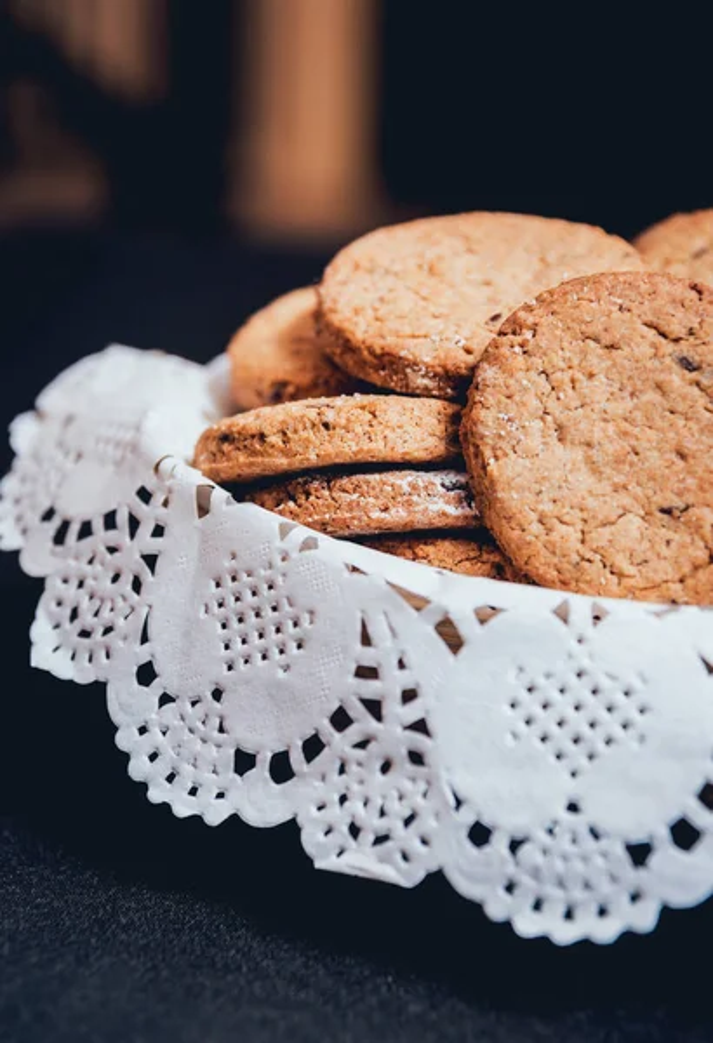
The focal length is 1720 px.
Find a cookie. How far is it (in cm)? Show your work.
Pixel: (447, 291)
Opposite edges: (326, 343), (611, 235)
Span in pixels = √((611 − 326)² + (343 − 235)²) = 305 px
True span ≈ 6.0 cm
Distance from the camera = focal length × true span / span in pixels = 1720 × 6.0 / 305 = 33.8 cm
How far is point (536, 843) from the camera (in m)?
0.266
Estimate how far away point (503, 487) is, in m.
0.293
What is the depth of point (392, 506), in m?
0.298
